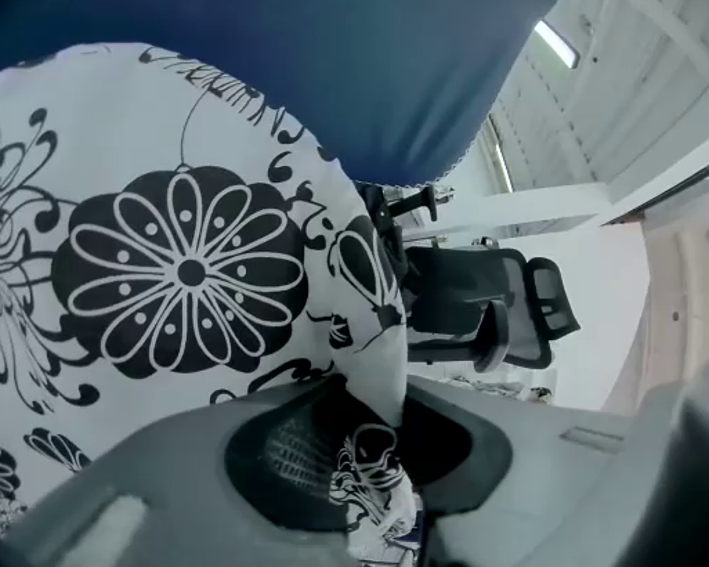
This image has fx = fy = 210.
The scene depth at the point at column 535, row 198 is 1373 mm.
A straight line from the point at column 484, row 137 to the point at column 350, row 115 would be 5792 mm long.
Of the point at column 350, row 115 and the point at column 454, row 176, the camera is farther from the point at column 454, row 176.
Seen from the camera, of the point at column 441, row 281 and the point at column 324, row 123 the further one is the point at column 441, row 281.
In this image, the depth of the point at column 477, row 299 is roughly 661 mm.
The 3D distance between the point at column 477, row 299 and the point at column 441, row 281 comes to 141 mm.
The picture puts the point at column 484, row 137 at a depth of 3789 mm.
